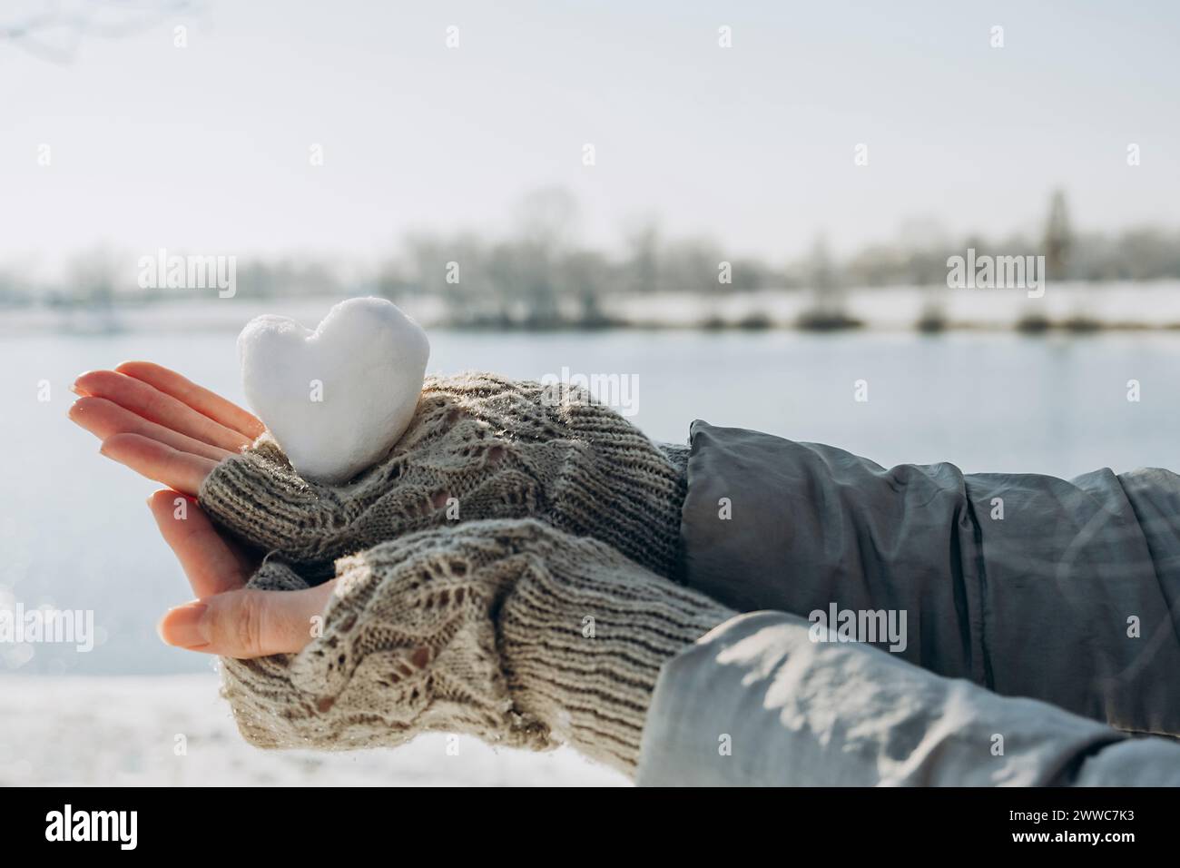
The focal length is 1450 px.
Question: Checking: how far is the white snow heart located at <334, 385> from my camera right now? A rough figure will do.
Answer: Around 556 mm.

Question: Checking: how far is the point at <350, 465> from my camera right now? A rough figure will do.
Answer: Around 569 mm.

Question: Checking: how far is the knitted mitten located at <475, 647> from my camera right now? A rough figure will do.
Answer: Around 482 mm.

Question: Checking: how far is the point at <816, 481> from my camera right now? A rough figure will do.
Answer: Around 562 mm.

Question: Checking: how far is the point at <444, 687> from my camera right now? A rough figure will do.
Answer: Around 491 mm.

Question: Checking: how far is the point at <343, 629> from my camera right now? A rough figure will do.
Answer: Around 480 mm.

